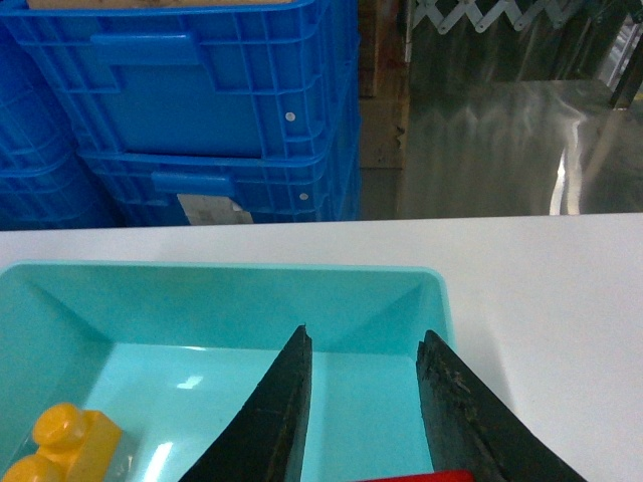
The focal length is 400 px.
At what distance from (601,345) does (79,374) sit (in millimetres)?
435

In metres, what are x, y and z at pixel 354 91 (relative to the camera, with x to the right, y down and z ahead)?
(0.049, -0.297, 0.741)

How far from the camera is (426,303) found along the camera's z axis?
27.0 cm

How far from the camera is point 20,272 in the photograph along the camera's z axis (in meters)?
0.294

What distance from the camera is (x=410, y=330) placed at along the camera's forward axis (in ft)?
0.988

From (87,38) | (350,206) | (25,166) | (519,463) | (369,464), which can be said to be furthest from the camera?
(350,206)

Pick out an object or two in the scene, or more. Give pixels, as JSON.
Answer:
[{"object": "small bright red plastic block", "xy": [423, 479]}, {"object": "large light turquoise plastic tub", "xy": [241, 277]}]

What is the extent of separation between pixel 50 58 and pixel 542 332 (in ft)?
1.784

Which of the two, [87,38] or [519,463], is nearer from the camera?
[519,463]

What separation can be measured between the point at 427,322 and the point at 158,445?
0.213 m

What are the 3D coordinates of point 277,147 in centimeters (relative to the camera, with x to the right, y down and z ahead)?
(-5.6, -11.7, 44.8)

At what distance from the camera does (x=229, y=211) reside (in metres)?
0.531

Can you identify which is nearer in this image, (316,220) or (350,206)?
(316,220)

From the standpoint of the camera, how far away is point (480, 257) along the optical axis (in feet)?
1.337

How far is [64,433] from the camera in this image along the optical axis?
24.8cm

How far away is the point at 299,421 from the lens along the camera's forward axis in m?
0.088

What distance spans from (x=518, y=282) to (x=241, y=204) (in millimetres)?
331

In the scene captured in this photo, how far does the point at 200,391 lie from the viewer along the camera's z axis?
31.9 cm
